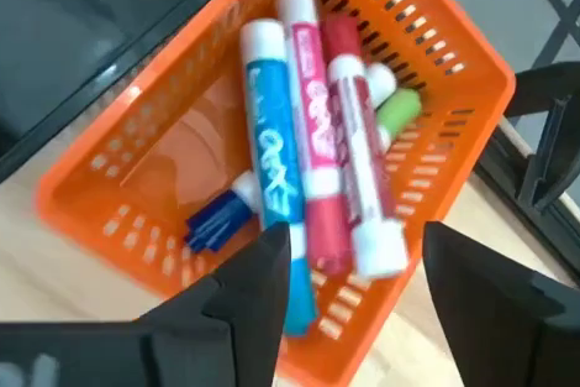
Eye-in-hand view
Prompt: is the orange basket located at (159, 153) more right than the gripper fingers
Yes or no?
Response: no

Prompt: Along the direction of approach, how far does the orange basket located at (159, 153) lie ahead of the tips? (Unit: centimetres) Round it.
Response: ~6 centimetres

